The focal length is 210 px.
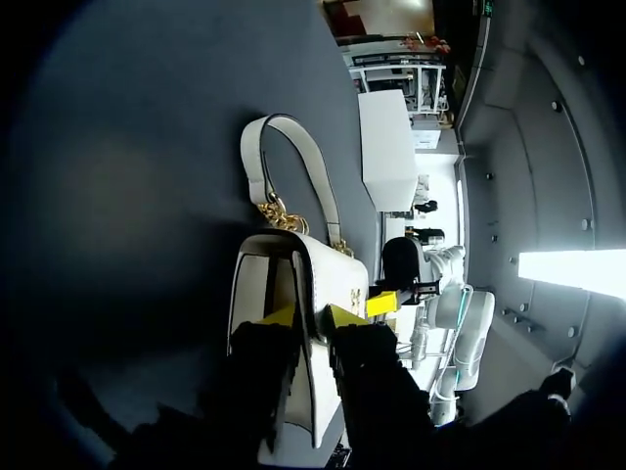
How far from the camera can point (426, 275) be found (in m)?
0.310

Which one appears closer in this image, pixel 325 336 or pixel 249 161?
pixel 325 336

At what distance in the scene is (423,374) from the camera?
329.1 cm

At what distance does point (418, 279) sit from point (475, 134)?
493.8 centimetres

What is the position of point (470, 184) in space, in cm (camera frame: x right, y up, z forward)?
(368.1, 113.9, 368.3)

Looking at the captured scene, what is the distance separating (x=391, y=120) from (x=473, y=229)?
4608 millimetres

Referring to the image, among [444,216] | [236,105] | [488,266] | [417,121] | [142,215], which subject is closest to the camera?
[142,215]

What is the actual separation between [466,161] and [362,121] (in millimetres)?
4989

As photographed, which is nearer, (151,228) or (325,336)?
(151,228)

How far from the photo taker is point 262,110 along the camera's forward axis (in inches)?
5.58

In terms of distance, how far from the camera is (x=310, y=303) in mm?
103

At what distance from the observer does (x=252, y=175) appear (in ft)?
0.417

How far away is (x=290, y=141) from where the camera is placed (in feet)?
0.605

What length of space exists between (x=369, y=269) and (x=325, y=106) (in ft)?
1.788

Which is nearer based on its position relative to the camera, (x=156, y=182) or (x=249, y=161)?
(x=156, y=182)

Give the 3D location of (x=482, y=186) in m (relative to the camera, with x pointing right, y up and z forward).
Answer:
(3.840, 1.062, 3.416)

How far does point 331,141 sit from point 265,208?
0.695ft

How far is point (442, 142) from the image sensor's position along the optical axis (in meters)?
4.016

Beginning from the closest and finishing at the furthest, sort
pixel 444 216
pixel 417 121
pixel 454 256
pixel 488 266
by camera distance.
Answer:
pixel 454 256 < pixel 488 266 < pixel 417 121 < pixel 444 216

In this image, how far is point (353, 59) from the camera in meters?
2.382

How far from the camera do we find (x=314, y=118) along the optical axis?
9.39 inches

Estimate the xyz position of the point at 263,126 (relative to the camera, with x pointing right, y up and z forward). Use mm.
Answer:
(-32, 70, 120)

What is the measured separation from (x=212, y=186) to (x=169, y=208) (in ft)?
0.102
